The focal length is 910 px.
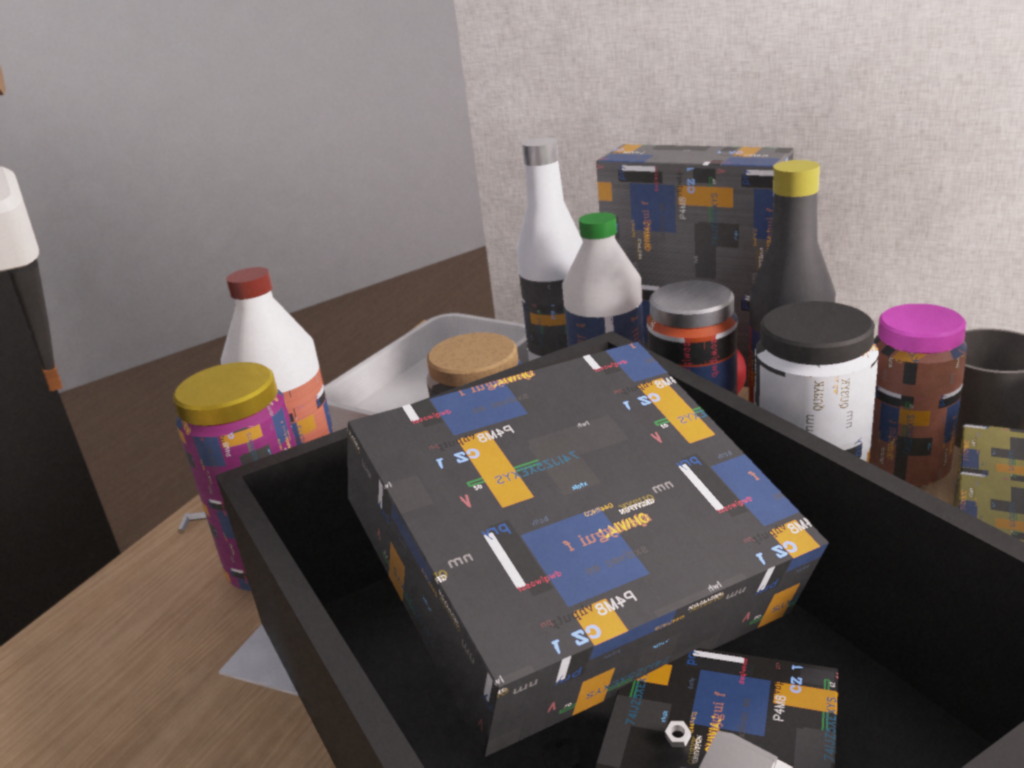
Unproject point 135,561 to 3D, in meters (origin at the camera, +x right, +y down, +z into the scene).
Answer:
(-0.289, 0.136, 0.698)

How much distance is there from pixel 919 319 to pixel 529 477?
33.5 centimetres

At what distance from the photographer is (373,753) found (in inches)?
14.31

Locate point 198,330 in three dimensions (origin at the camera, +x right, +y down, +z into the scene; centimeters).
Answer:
(-110.7, -18.9, 321.7)

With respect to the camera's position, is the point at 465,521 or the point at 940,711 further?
the point at 940,711

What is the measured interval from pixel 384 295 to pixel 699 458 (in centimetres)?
304.6

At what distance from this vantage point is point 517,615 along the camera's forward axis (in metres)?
0.406

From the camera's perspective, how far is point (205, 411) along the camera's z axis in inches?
22.57

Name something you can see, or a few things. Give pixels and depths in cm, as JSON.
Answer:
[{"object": "jar", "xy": [917, 391], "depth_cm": 63.2}, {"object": "nut", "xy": [681, 728], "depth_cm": 41.7}]

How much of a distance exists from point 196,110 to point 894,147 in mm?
2590

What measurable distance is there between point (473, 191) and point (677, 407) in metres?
3.309

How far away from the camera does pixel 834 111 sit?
0.923m

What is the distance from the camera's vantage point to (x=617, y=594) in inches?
16.59

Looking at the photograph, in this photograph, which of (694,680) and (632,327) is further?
(632,327)

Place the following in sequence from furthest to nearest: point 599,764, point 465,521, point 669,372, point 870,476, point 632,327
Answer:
point 632,327, point 669,372, point 870,476, point 465,521, point 599,764

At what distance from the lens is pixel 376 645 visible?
580mm

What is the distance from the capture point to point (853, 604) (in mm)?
524

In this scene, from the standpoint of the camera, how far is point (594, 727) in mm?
503
